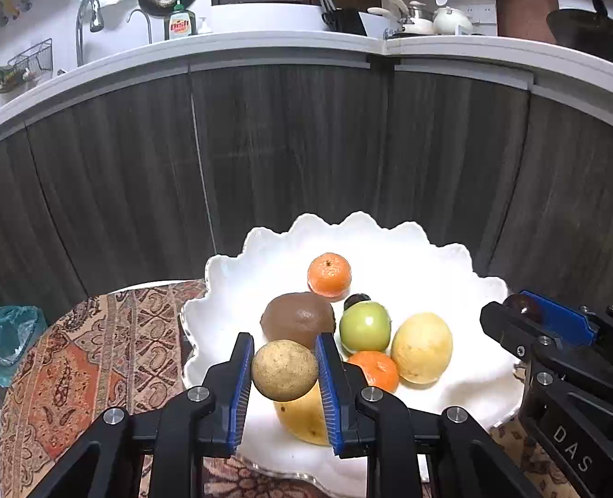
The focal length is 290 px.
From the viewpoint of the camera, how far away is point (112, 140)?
461 millimetres

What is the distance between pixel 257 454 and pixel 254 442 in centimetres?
1.4

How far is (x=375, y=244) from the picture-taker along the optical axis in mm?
319

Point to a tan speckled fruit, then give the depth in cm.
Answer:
[285, 369], 9.6 cm

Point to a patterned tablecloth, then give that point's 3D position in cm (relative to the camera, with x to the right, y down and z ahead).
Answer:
(70, 370), at (-24.0, 12.2, 19.7)

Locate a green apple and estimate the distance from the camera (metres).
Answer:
(365, 326), 0.216 metres

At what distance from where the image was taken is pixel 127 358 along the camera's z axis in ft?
0.736

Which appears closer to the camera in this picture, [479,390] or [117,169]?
[479,390]

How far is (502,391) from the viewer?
0.151 metres

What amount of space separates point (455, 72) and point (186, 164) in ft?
1.840

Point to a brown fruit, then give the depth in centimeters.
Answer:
(297, 319), 21.6 centimeters

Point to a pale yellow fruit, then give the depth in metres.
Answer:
(421, 347), 0.191 metres

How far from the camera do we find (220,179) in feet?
1.955

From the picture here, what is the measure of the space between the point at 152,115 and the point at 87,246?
0.359 meters

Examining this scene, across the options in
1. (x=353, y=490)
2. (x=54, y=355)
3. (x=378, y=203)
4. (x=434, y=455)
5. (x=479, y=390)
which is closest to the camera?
(x=434, y=455)

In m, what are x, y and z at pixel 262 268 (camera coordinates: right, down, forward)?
(-0.045, 0.020, 0.290)

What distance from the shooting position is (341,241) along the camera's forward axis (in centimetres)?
32.2

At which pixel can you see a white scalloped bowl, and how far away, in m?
(380, 241), 0.318 m

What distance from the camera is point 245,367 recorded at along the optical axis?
9.2 cm

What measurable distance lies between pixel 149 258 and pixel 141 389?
1.666ft

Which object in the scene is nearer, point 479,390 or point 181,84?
point 479,390

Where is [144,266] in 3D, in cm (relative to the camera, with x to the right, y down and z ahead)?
(-40.8, 3.8, 63.6)

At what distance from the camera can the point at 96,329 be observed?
24.9cm
